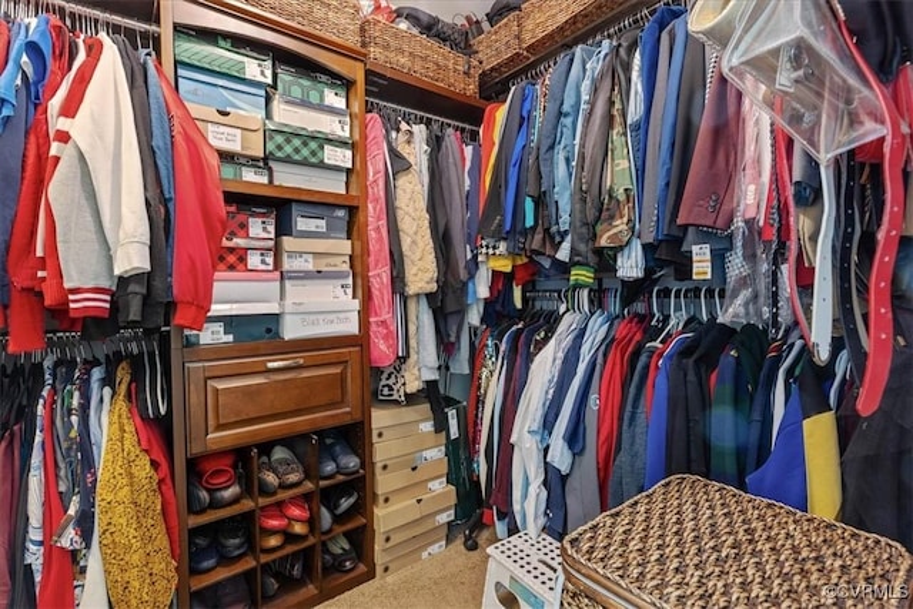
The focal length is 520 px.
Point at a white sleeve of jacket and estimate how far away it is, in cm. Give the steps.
Pixel: (113, 163)
Edges: (101, 34), (130, 274)
Size in pixels = sqrt((130 - 101)**2 + (274 - 34)**2) = 242 px
Actual size ~ 57.6 cm
Depth = focal length * actual size / size in pixels = 520 * 57.6 / 242 = 123.8 cm
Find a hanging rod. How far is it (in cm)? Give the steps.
Pixel: (420, 114)
Edges: (367, 100), (478, 129)
Size in pixels = sqrt((478 - 367)**2 + (129 - 100)**2) = 115 px
Actual size ~ 44.7 cm
Depth = focal length * actual size / size in pixels = 520 * 44.7 / 115 = 202.1 cm
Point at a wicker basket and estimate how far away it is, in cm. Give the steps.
Pixel: (420, 57)
Edges: (361, 30), (478, 83)
Size in pixels = sqrt((478 - 361)**2 + (83 - 30)**2) = 128 px
Actual size ~ 48.6 cm
Depth = focal length * actual size / size in pixels = 520 * 48.6 / 128 = 197.4 cm
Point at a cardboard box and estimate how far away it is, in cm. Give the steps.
Pixel: (223, 54)
Edges: (174, 40), (271, 70)
Size in pixels = sqrt((271 - 174)**2 + (70 - 40)**2) = 102 px
Actual size ~ 29.7 cm
Depth = focal length * actual size / size in pixels = 520 * 29.7 / 102 = 151.4 cm
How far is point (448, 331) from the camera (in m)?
1.985
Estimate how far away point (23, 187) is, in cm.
121.2
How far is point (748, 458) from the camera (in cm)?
129.3
